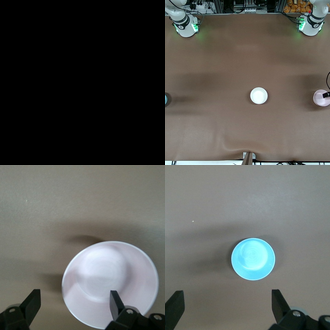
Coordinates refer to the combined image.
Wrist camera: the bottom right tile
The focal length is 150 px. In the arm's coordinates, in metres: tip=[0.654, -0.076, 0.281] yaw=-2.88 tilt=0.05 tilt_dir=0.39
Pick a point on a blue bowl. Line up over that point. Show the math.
Blue bowl: pixel (253, 258)
Going straight down, the gripper lands at: (237, 247)
Gap right in the picture ≈ 0.045 m
Gap up in the picture ≈ -0.037 m
Picture right, in the arm's axes = (cos(yaw), sin(yaw)) = (cos(-2.88), sin(-2.88)) = (-0.966, -0.259)
Picture up, in the arm's axes = (-sin(yaw), cos(yaw)) = (0.259, -0.966)
Move = gap right · picture right + gap up · picture up = 0.045 · (-0.966, -0.259) + (-0.037) · (0.259, -0.966) = (-0.053, 0.024) m
Target = tip + move = (0.654, -0.076) + (-0.053, 0.024) = (0.601, -0.052) m
Length of the move = √((-0.053)² + 0.024²) = 0.058 m
Already lined up (within 0.02 m)? 0.058 ≥ 0.02, so no
